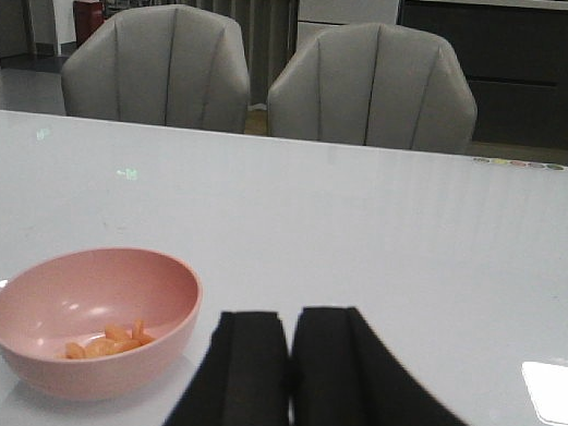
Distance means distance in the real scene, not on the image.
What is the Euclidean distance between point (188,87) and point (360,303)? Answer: 1.018 meters.
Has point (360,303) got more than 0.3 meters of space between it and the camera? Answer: Yes.
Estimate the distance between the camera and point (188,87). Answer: 1.356 meters.
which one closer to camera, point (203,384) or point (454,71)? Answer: Point (203,384).
